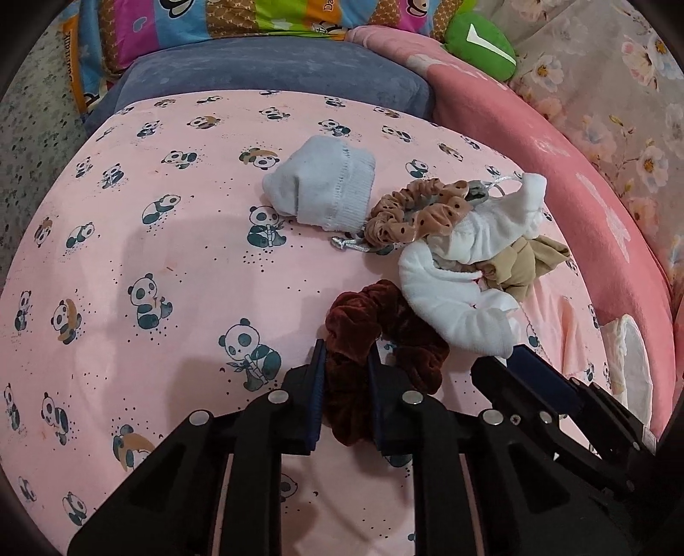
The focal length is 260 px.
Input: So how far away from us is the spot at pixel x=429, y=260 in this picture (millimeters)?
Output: 137 mm.
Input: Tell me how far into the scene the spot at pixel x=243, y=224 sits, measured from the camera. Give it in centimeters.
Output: 15.8 cm.
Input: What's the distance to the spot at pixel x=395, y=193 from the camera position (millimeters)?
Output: 175 mm.
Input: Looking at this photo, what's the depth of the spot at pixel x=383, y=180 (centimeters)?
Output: 21.2 cm.
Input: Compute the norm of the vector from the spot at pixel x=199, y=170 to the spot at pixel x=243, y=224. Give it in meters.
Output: 0.076 m.
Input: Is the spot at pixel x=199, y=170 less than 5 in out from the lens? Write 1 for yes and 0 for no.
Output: 0
